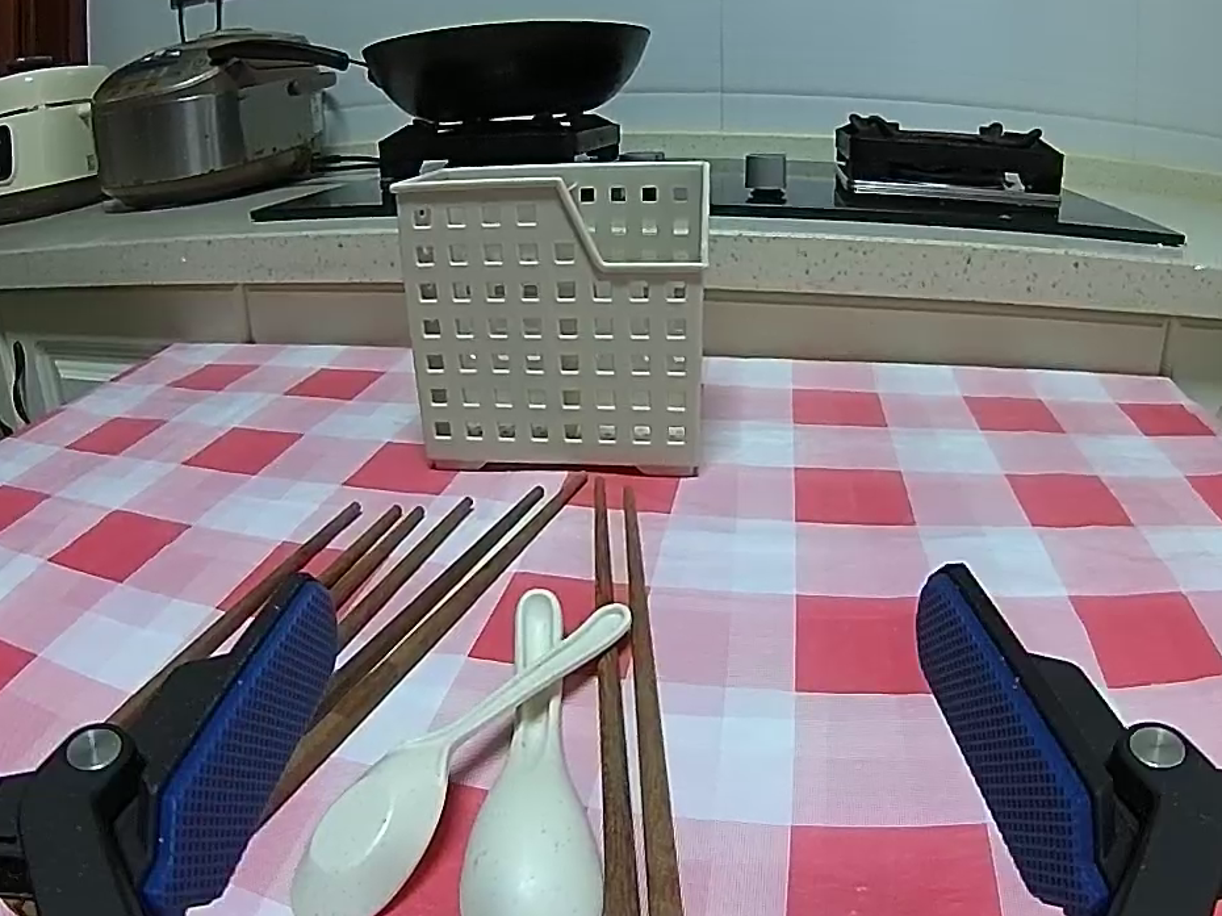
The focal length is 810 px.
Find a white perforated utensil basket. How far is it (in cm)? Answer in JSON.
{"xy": [555, 285], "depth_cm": 37.4}
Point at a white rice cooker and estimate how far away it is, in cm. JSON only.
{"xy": [29, 160], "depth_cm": 91.7}
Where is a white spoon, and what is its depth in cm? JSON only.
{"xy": [372, 836], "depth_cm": 17.2}
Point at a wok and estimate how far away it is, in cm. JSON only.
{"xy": [481, 71], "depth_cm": 71.7}
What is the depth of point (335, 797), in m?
0.203
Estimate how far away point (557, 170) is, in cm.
43.3
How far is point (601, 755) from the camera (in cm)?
22.5
